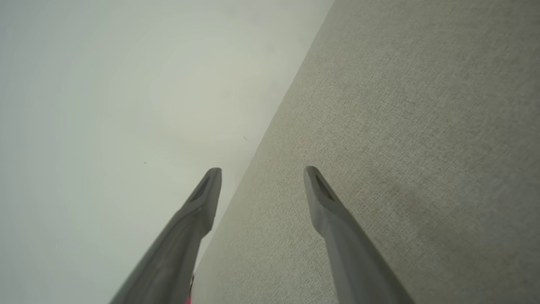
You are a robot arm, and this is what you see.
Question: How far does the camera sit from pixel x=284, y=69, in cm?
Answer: about 55.4 centimetres

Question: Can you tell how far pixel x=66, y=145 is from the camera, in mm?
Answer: about 563 millimetres

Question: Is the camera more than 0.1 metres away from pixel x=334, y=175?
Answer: yes

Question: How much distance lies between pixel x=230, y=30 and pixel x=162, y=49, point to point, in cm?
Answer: about 17.2 centimetres

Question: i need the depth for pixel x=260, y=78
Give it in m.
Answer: about 0.557 metres

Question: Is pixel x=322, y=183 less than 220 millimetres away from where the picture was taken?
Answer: yes

